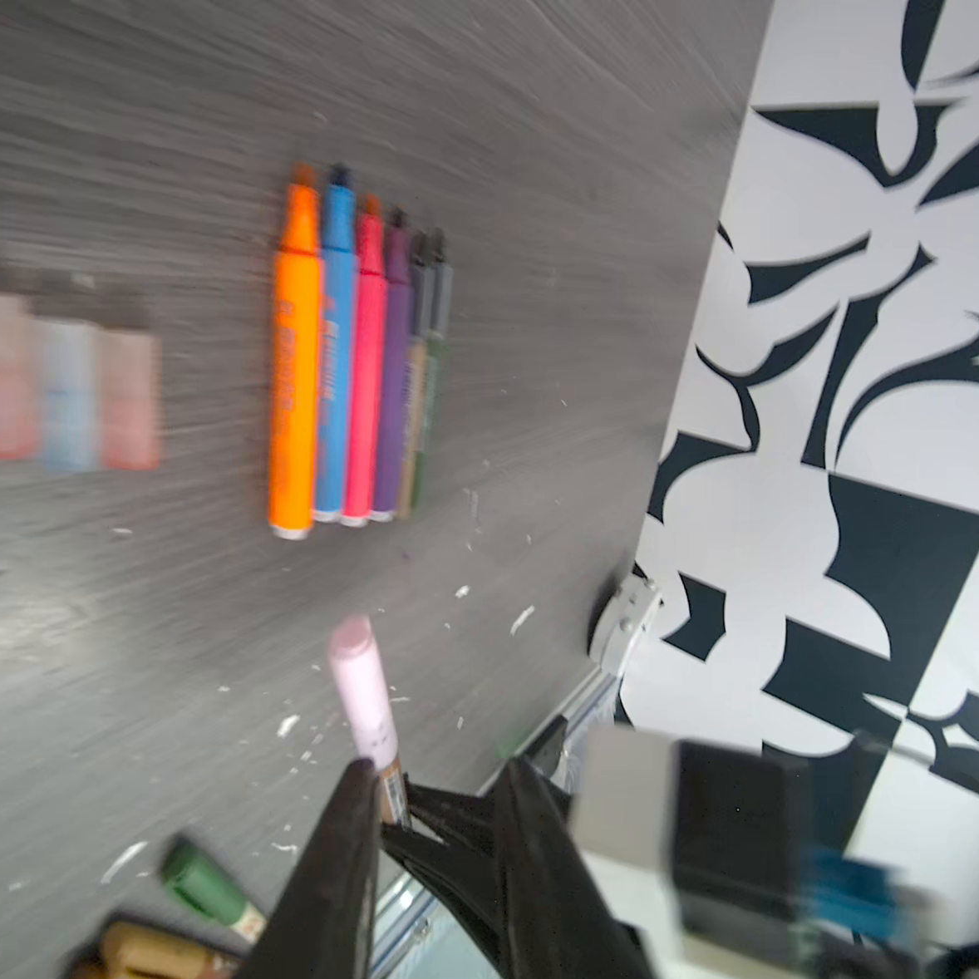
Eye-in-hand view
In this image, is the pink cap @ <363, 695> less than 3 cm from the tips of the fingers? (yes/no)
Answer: no
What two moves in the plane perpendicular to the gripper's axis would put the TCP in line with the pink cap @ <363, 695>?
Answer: 1.7 cm to the left; 2.7 cm down
